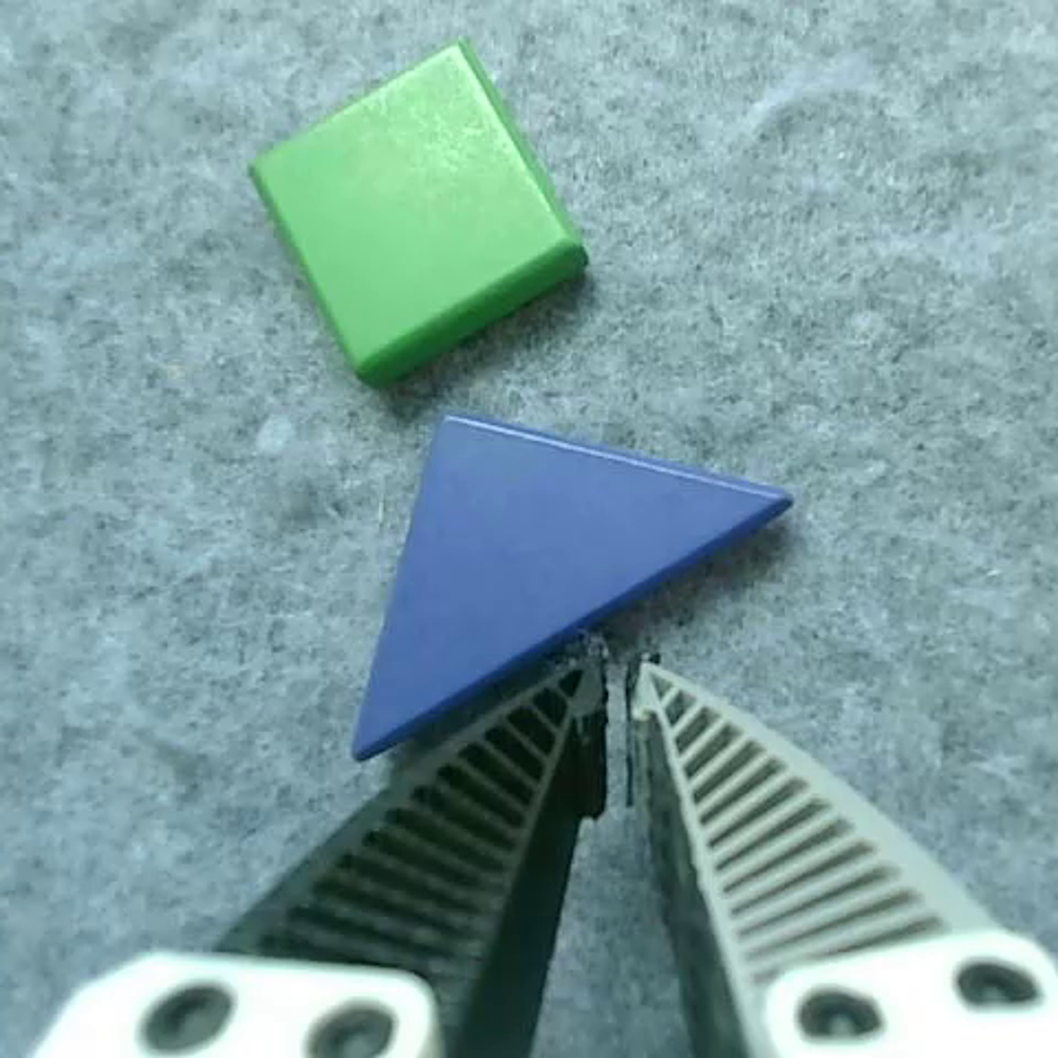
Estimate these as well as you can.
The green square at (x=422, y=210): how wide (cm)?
The green square at (x=422, y=210): about 3.4 cm.

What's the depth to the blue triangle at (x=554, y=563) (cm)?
Looks like 12.7 cm.

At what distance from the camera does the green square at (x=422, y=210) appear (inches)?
5.3 in or so.

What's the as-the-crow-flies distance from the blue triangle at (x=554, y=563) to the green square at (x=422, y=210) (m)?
Close to 0.051 m.

